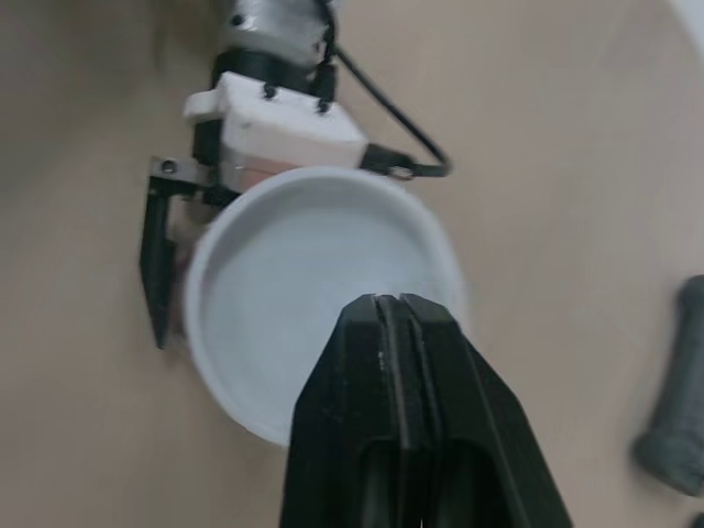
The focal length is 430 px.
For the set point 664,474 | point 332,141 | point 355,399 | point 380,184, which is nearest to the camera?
point 355,399

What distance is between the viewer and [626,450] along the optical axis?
39.9cm

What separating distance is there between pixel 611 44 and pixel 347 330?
1.691 ft

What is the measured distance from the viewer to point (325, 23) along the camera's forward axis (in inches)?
8.57

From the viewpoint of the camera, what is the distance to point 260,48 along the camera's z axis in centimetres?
20.0

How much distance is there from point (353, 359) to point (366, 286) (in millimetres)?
52

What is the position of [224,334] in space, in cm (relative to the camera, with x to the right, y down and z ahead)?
(-3.1, 1.7, 10.7)

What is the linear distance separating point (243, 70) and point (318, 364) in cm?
17.1

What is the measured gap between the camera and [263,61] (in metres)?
0.201

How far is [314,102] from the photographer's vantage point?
17.0 centimetres

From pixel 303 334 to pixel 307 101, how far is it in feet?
0.325

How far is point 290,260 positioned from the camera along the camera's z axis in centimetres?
11.3

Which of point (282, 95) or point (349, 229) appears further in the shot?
point (282, 95)

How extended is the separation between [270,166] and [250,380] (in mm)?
74

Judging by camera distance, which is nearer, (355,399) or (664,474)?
(355,399)

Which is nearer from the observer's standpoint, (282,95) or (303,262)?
(303,262)

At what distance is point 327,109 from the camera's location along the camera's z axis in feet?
0.551

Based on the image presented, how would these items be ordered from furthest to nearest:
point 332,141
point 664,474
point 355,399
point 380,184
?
point 664,474 → point 332,141 → point 380,184 → point 355,399

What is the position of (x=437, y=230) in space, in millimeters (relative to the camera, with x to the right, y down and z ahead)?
(22, -9, 113)

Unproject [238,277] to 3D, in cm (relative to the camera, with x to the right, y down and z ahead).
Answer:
(-2.9, 0.3, 10.9)

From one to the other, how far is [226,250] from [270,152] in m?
0.054

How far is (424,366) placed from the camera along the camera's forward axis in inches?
2.59

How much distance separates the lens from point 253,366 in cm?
10.9
